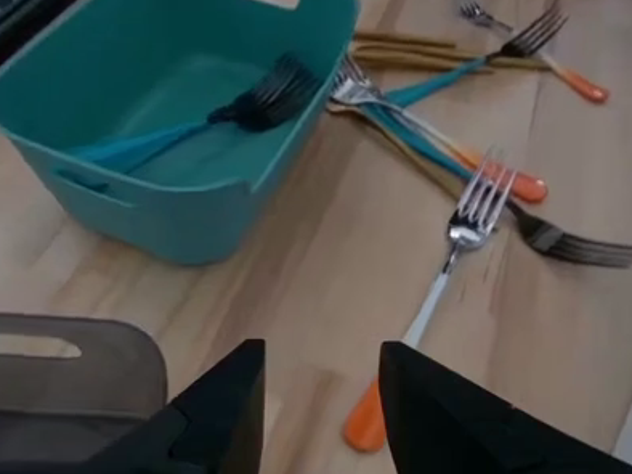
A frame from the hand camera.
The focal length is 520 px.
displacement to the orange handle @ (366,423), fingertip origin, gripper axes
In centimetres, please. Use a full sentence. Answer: Relative to the jaws and in their own frame, the orange handle @ (366,423) is 3.0 centimeters right, 9.7 centimeters down and 11.8 centimeters forward.
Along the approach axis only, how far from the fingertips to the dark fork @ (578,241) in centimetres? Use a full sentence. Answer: Counting only the direction the gripper points, the dark fork @ (578,241) is ahead of the jaw tips by 20.8 centimeters.
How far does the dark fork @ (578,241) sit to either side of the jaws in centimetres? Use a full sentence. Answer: The off-center distance of the dark fork @ (578,241) from the gripper centerline is 16.8 centimeters right.
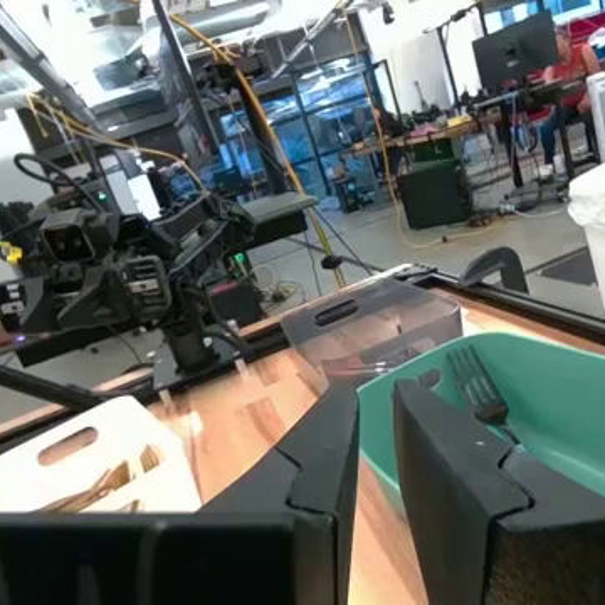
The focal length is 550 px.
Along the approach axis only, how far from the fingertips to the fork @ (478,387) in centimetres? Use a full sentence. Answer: Counting only the direction the gripper points, the fork @ (478,387) is ahead of the jaw tips by 27.6 centimeters.
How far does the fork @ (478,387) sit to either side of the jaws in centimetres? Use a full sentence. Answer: The off-center distance of the fork @ (478,387) from the gripper centerline is 10.3 centimeters right.
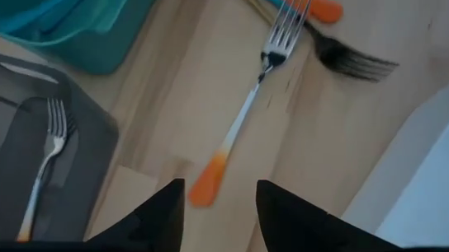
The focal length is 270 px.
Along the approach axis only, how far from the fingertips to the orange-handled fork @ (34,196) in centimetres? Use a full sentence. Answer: Counting only the direction the gripper points, the orange-handled fork @ (34,196) is ahead of the jaw tips by 12.5 centimeters.
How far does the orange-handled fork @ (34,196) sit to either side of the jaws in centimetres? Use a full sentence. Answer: The off-center distance of the orange-handled fork @ (34,196) from the gripper centerline is 17.0 centimeters left.
